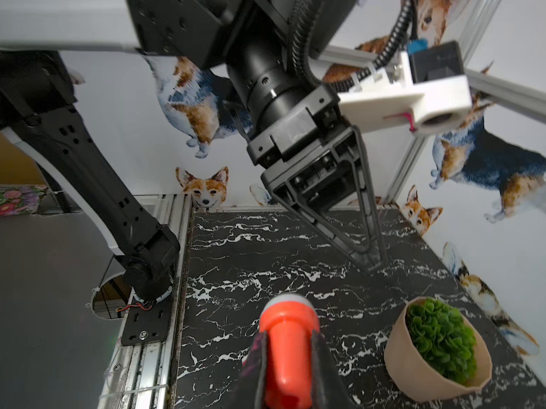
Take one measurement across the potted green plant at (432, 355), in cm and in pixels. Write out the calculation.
True span ≈ 16.1 cm
Endpoints: (396, 385), (470, 324)
Span in the image = √((470 − 396)² + (385 − 324)²) = 96 px
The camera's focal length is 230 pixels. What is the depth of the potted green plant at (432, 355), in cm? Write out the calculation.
Depth = focal length × true span / span in the image = 230 × 16.1 / 96 = 38.6 cm
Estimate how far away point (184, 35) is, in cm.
16.7
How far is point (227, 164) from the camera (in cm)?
67.5
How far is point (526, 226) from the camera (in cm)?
51.7
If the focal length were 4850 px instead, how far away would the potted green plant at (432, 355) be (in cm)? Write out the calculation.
Depth = focal length × true span / span in the image = 4850 × 16.1 / 96 = 813.4 cm
